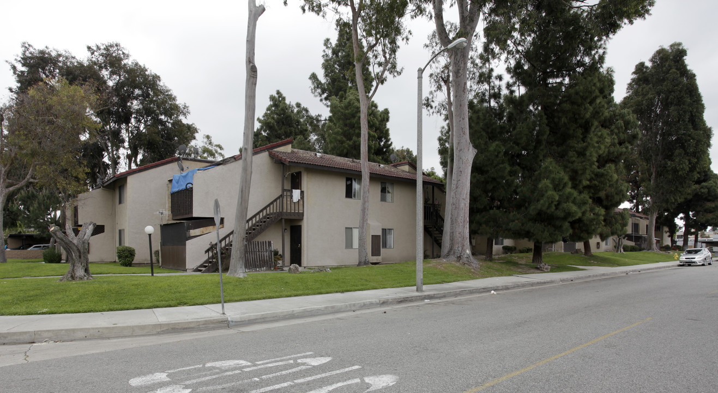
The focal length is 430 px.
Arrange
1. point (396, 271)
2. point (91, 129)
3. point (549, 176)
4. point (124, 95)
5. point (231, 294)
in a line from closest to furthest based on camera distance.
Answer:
point (231, 294)
point (396, 271)
point (549, 176)
point (91, 129)
point (124, 95)

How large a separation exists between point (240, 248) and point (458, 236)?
33.3 feet

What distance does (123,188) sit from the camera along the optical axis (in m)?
24.5

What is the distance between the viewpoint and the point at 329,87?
4741 centimetres

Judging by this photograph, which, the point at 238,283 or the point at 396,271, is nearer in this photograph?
the point at 238,283

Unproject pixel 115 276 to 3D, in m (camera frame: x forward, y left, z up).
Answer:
(15.66, 8.94, -2.94)

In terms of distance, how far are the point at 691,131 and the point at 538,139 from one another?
25858mm

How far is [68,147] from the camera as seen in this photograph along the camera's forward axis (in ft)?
83.4

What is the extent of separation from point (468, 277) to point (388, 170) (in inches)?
465

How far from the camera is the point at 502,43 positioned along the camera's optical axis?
19078 mm

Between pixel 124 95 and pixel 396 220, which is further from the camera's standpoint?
pixel 124 95

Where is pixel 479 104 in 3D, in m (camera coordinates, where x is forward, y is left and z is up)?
(24.17, -6.84, 5.21)

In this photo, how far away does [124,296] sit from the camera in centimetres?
1070

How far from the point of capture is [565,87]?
2238 centimetres

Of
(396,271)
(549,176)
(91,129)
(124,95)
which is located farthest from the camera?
(124,95)

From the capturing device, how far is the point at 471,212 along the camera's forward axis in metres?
23.9

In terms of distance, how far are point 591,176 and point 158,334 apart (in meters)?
22.9

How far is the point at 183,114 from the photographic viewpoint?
38.7 metres

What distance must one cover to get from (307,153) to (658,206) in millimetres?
35767

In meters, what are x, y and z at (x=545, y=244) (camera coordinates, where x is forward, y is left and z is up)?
(39.00, -17.08, -4.37)

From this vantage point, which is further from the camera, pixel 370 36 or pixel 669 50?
pixel 669 50

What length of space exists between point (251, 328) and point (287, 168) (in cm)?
1517

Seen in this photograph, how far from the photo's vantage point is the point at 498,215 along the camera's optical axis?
22406 millimetres
